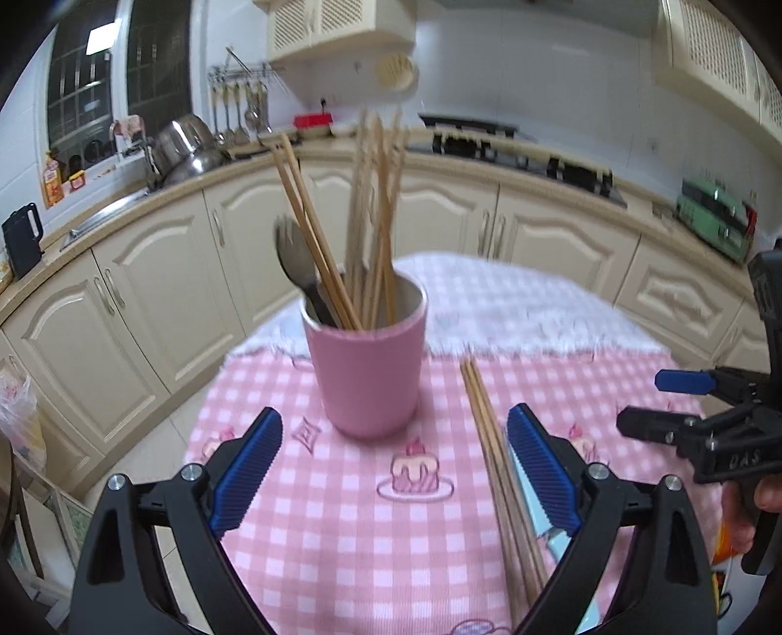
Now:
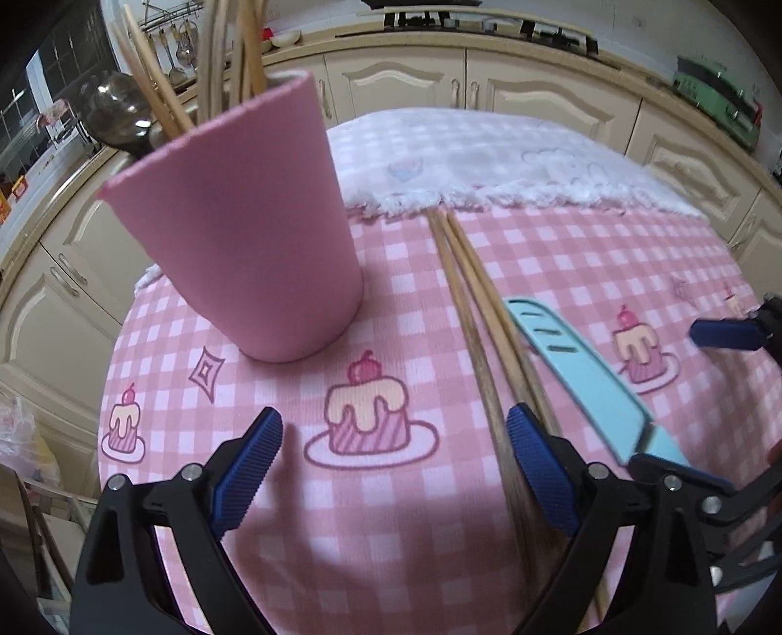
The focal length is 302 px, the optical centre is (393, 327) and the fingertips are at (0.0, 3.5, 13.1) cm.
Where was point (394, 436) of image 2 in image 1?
[430, 485]
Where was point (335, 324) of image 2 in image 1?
[400, 421]
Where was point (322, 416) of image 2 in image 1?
[389, 471]
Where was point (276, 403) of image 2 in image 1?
[359, 461]
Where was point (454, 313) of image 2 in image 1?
[471, 422]
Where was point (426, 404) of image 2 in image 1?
[448, 470]
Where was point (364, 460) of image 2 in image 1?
[412, 496]
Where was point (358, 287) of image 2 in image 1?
[415, 402]
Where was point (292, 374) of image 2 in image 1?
[370, 446]
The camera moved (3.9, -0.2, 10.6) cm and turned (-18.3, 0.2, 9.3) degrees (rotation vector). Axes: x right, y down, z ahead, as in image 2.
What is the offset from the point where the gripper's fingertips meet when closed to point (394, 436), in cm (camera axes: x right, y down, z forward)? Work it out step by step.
Match in image 1: (430, 485)
Lens distortion: too large to triangulate
Estimated depth ≈ 11.6 cm
Right of the camera ≈ 0.0 cm
Down from the camera ≈ 4.4 cm
From the fingertips = (right, down, depth) - fingertips = (0.0, 4.4, 11.6) - (0.0, 3.5, 13.1) = (0.0, 0.9, -1.5) cm
Between the fingers? yes
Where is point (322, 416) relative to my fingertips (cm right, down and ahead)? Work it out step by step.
Match in image 1: (389, 471)
Lens distortion: too large to triangulate
Estimated depth ≈ 12.3 cm
Right of the camera ≈ -3.1 cm
Down from the camera ≈ 3.8 cm
From the fingertips = (right, down, depth) - fingertips = (-3.1, 3.8, 12.3) - (0.0, 3.5, 13.1) = (-3.1, 0.3, -0.8) cm
Between the fingers? maybe
